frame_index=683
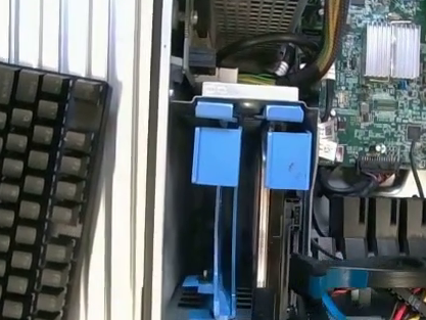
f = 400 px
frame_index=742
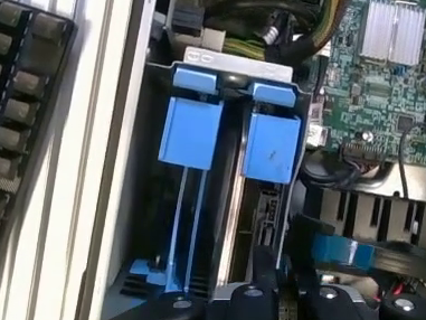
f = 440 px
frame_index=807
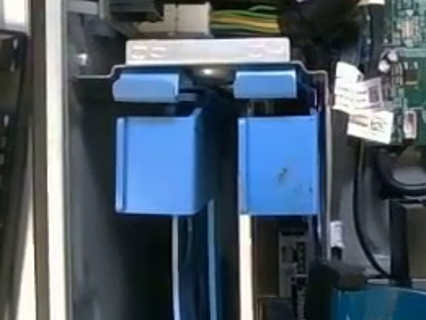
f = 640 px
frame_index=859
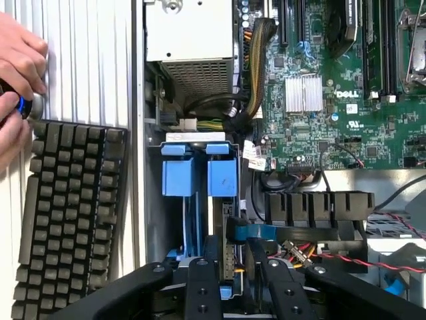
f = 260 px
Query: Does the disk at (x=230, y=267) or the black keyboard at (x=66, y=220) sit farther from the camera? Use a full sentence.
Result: Comparing the black keyboard at (x=66, y=220) and the disk at (x=230, y=267), the more distant object is the black keyboard.
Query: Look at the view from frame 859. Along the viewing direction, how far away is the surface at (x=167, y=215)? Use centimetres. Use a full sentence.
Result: The camera sees the surface at (x=167, y=215) at a depth of 25 centimeters.
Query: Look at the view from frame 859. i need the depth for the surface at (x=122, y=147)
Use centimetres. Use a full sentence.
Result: Measured from the camera, the surface at (x=122, y=147) is 34 centimeters away.
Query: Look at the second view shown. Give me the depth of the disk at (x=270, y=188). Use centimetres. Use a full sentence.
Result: The disk at (x=270, y=188) appears at a camera distance of 19 centimeters.
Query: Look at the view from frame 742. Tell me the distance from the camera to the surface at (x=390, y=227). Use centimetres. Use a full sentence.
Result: The surface at (x=390, y=227) lies at roughly 25 centimeters from the camera.
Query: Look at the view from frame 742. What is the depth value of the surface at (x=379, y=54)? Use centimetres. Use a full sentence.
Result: The z-distance from the camera to the surface at (x=379, y=54) is 31 centimeters.
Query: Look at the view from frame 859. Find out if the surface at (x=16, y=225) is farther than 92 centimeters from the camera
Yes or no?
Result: no
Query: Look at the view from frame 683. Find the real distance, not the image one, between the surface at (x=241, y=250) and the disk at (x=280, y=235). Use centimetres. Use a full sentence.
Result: The actual distance between the surface at (x=241, y=250) and the disk at (x=280, y=235) is close to 4 centimeters.
